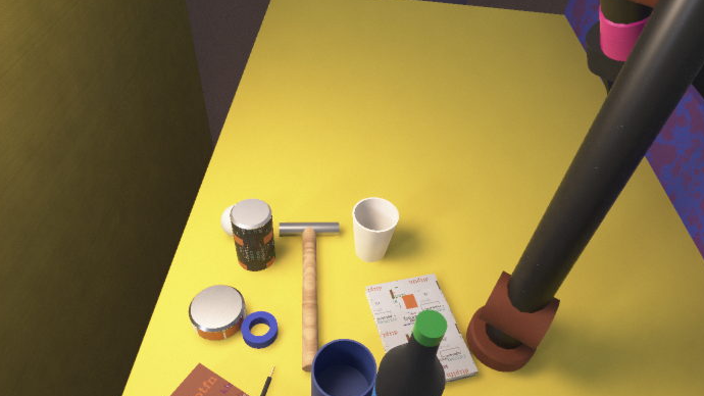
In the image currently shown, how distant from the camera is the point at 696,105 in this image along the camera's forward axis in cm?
98.3

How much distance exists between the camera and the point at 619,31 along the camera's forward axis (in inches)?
21.94

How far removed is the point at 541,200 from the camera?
3.301ft

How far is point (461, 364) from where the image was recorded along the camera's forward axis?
2.357 feet

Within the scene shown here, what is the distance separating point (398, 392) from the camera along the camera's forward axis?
19.56 inches

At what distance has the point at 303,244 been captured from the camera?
85.6cm

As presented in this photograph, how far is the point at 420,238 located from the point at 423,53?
71.0 centimetres

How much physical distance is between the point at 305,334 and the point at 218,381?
0.461 feet

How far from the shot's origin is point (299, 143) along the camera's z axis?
1082 mm

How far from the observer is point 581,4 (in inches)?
61.00

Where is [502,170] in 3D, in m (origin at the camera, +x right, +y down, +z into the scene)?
(0.338, -0.061, 1.064)

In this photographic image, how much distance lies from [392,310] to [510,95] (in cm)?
77.5

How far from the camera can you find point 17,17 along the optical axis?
88.5cm

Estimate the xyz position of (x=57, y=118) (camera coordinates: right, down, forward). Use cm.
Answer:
(-61.6, -16.5, 102.1)

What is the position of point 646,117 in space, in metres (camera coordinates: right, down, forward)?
(0.290, -0.079, 0.465)
